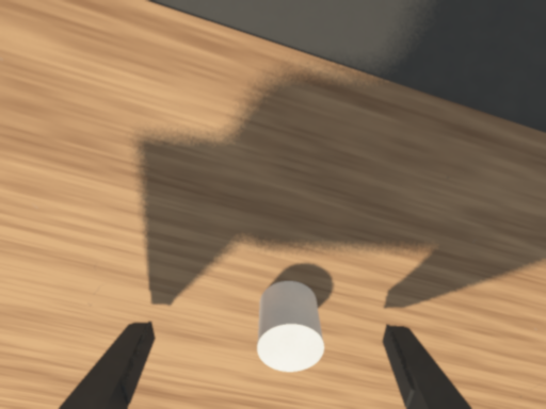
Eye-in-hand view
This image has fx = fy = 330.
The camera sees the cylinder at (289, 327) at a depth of 0.110 meters.
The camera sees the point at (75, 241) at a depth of 0.121 meters.
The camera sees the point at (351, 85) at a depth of 0.098 meters.
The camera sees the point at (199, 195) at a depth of 0.113 meters.
